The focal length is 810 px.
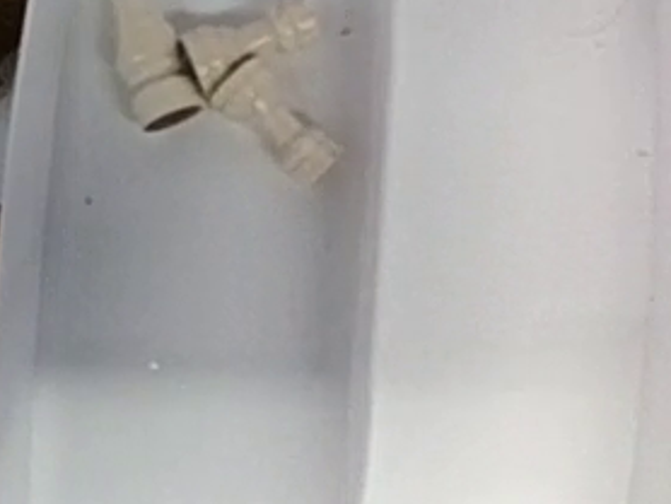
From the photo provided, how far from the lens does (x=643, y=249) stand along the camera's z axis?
0.677 ft

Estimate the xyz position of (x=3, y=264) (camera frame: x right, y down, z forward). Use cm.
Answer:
(-7.0, 0.3, 16.2)

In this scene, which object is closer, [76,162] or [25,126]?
[25,126]

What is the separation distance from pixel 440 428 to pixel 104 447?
8.3 centimetres

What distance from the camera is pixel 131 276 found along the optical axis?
0.193 meters

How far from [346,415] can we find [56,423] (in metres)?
0.071

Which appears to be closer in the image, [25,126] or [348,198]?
[25,126]

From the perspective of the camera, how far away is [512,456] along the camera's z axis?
20.1cm

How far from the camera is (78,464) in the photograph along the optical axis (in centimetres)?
18.9

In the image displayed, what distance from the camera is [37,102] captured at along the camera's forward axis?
17.5 centimetres

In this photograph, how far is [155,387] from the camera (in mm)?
192

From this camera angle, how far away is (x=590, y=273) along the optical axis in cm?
20.5

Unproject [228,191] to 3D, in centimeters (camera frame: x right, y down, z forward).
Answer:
(-2.6, -1.5, 19.6)

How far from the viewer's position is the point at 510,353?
0.202 metres

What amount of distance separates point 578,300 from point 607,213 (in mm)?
24

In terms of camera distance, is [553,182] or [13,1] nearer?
[13,1]

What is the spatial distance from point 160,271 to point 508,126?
0.094 m

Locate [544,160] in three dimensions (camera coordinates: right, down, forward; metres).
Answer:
(0.054, -0.023, 0.204)

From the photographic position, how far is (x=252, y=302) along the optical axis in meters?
0.195

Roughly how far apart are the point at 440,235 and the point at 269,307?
4.6cm

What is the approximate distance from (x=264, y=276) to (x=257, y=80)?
1.85 inches
